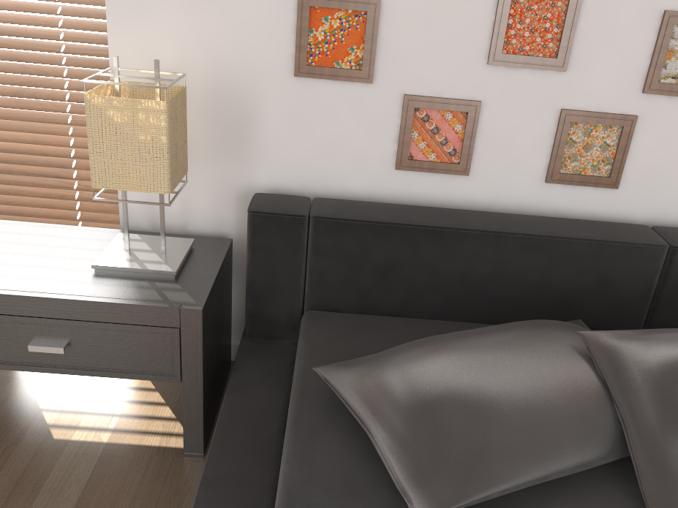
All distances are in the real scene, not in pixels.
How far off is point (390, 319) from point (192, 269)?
0.52 metres

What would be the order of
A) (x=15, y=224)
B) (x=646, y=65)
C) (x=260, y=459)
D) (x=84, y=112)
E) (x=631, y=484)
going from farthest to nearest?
(x=84, y=112)
(x=15, y=224)
(x=646, y=65)
(x=260, y=459)
(x=631, y=484)

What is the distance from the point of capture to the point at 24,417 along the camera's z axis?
1.70 meters

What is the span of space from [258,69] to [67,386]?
1.02 metres

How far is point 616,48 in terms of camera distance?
1.61 m

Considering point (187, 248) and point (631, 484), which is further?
point (187, 248)

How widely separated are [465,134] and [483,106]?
9 centimetres

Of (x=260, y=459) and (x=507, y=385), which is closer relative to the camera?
(x=507, y=385)

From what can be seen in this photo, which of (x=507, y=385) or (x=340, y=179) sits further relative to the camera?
(x=340, y=179)

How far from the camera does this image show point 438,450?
3.70 ft

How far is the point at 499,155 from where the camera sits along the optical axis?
5.69 ft

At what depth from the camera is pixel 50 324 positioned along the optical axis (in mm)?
1465

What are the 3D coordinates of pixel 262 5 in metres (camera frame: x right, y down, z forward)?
(-0.19, -0.61, 1.59)

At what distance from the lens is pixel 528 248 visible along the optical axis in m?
1.64

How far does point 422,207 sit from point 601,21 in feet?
2.07

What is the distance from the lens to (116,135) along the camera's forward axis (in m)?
1.42

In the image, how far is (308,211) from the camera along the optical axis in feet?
5.39

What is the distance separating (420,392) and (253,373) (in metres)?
0.57

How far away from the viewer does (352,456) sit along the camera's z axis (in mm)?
1213

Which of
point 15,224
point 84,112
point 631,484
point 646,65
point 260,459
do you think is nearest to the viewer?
point 631,484

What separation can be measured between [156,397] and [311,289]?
546 millimetres

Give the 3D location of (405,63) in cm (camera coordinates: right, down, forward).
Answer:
(17, -48, 164)

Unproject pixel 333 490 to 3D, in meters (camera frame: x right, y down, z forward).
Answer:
(-0.01, 0.41, 1.13)
